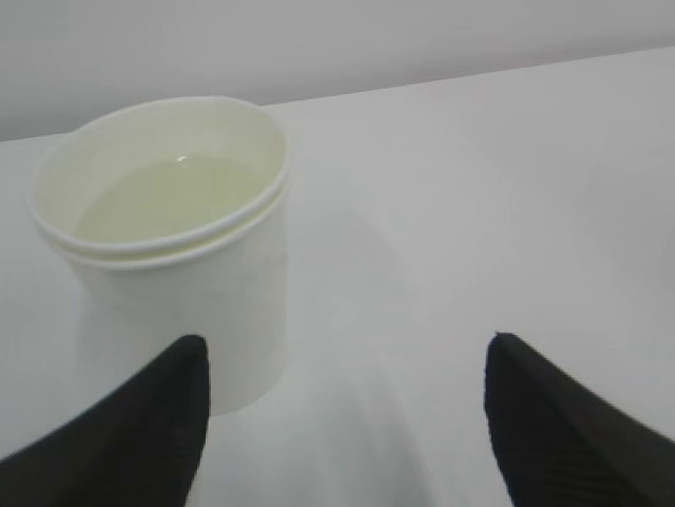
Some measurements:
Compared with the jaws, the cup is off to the left.
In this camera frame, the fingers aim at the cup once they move up.
